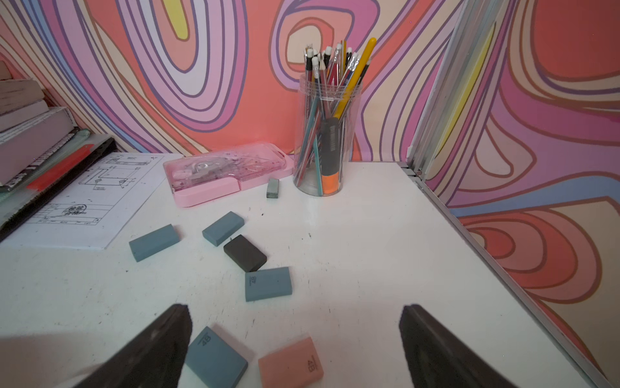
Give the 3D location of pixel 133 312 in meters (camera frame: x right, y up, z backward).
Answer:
(-0.151, -0.099, -0.194)

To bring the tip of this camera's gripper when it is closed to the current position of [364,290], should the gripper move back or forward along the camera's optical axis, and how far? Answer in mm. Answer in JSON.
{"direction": "forward", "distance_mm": 131}

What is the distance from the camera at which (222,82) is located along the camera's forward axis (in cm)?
37.8

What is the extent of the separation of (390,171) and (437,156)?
4.49 inches

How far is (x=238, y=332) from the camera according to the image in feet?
0.610

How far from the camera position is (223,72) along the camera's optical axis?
37.0 cm

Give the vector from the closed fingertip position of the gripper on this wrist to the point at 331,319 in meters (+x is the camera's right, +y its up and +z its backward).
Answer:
(0.027, -0.058, -0.106)

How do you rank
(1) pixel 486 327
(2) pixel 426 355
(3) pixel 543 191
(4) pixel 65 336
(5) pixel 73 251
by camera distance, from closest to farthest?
1. (2) pixel 426 355
2. (4) pixel 65 336
3. (1) pixel 486 327
4. (5) pixel 73 251
5. (3) pixel 543 191

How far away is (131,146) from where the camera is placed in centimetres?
42.5

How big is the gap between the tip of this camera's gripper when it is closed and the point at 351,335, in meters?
0.124

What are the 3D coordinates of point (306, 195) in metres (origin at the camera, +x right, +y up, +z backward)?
(0.008, -0.003, -0.347)

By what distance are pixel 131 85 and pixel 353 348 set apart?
484 millimetres

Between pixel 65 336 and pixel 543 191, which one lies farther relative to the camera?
pixel 543 191

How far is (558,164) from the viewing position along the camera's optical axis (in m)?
0.253

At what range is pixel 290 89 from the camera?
1.283 feet

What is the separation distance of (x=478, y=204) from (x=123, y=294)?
1.614ft

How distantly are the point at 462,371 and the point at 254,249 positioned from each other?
0.209 m

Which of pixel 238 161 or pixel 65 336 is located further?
pixel 238 161

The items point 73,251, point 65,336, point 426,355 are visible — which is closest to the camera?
point 426,355

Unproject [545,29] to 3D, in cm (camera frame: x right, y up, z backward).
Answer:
(29.5, 18.5, -26.2)

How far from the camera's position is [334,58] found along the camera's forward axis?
0.907ft

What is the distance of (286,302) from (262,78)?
33.5cm

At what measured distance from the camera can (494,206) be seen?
33.0 centimetres

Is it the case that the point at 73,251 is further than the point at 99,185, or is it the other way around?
the point at 99,185

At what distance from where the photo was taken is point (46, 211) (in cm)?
28.0

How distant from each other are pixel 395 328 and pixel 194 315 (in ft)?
0.598

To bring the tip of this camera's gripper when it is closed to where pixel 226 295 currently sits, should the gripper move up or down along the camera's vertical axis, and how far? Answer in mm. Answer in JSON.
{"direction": "down", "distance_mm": 42}
